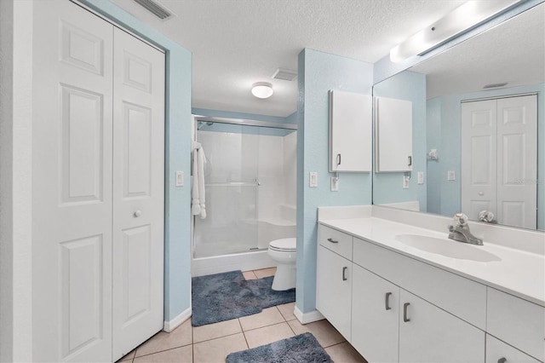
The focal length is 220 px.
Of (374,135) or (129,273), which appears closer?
(129,273)

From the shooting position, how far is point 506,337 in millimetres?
705

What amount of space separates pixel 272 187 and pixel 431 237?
8.06ft

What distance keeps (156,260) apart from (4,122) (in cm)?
130

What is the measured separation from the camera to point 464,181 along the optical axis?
53.7 inches

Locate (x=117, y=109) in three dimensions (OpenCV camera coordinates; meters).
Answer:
(-0.97, -0.45, 1.39)

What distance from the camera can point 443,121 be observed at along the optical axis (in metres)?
1.51

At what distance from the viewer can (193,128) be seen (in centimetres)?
246

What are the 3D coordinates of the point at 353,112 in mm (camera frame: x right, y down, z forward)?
(702, -591, 1922)

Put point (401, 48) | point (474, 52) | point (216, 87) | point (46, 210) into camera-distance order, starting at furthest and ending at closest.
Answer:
point (216, 87)
point (401, 48)
point (474, 52)
point (46, 210)

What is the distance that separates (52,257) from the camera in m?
1.12

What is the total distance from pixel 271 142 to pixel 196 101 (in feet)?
4.12

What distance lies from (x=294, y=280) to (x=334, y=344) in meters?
0.82

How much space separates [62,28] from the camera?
3.78 ft

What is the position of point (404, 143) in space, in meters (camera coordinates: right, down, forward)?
(1.08, -0.31, 1.82)

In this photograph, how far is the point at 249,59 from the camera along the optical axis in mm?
2025

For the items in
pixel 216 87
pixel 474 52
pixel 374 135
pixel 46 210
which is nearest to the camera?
pixel 46 210

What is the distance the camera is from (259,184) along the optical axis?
3.48 m

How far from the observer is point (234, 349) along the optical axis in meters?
1.51

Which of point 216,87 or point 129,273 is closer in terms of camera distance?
point 129,273

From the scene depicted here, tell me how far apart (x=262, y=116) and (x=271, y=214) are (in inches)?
67.1

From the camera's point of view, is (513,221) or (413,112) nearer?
(513,221)

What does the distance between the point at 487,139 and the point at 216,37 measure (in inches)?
74.9
